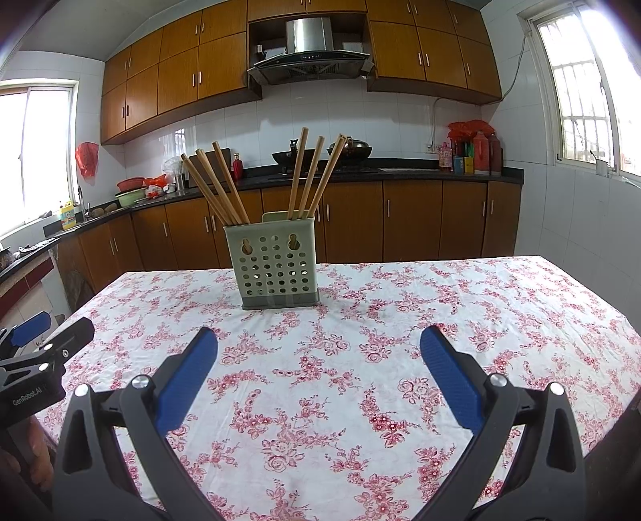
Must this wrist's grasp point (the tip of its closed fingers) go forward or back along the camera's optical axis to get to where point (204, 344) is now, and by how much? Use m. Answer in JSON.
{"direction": "back", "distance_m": 0.027}

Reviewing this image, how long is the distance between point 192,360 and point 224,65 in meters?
1.997

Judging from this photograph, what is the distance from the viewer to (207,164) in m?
0.267

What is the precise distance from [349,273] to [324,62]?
5.202 ft

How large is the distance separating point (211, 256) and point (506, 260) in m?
1.685

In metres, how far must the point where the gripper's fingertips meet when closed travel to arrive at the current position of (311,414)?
0.136

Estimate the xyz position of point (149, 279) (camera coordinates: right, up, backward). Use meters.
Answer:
(-0.430, -0.044, -0.513)

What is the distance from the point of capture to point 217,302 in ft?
1.360

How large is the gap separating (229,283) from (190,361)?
1.349 ft

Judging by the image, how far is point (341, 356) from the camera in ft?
0.925

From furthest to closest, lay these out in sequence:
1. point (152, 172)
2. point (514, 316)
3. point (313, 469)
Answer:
1. point (152, 172)
2. point (514, 316)
3. point (313, 469)

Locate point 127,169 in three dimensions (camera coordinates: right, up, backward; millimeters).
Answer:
(-2061, 994, -1913)

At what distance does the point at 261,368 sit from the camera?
0.267 meters

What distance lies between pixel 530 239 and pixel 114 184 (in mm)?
3746

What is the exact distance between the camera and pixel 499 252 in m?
1.559

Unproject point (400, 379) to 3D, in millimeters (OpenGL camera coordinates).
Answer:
(88, -129, -237)

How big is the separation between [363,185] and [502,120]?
57.27 inches

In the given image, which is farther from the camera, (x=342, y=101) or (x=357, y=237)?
(x=342, y=101)

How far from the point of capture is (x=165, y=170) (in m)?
1.847

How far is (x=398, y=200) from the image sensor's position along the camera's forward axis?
1.462 metres

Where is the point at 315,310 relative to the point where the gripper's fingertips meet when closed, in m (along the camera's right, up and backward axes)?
(-0.008, -0.040, -0.252)

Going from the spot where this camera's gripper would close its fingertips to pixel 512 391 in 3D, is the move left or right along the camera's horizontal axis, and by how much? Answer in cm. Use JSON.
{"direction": "right", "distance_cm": 6.5}

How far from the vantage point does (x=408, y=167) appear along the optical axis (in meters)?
1.891

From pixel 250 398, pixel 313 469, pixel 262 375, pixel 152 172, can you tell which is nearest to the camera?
pixel 313 469

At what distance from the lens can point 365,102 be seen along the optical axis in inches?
67.16

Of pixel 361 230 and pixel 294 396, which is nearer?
pixel 294 396
